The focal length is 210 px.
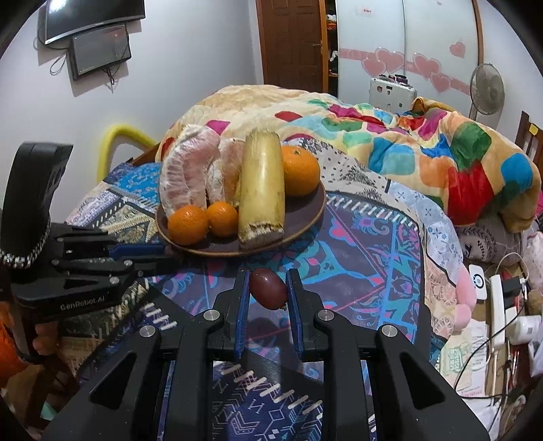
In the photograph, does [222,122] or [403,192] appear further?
[222,122]

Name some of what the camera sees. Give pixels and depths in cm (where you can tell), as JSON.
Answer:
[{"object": "brown plate", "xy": [305, 221], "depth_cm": 19.1}, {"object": "fan", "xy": [485, 88]}, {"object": "thick yellow-green banana", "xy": [261, 190], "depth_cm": 15.8}, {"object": "peeled pomelo", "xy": [187, 176], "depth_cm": 19.3}, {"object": "door", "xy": [292, 44]}, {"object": "colourful blanket", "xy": [407, 146], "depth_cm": 43.0}]

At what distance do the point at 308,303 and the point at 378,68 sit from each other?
6.747 ft

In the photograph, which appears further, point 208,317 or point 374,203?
point 374,203

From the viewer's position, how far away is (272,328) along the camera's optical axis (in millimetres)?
139

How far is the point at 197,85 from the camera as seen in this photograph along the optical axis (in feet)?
4.890

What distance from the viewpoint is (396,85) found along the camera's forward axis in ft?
3.418

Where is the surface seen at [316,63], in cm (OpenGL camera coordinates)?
(59.4, 188.4, -185.9)

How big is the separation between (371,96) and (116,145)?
181.3cm

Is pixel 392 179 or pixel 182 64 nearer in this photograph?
pixel 392 179

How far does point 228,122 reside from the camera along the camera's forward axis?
1.900 ft

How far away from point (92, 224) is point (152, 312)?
221mm

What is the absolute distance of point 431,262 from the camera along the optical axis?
11.93 inches

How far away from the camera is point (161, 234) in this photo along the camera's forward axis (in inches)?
7.37

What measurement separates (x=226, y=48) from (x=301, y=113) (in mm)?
1867

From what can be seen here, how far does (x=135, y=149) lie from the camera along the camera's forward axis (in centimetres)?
116.7

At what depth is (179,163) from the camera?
18.8 cm

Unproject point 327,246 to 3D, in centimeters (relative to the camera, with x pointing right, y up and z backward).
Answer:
(5.8, -2.0, -19.2)
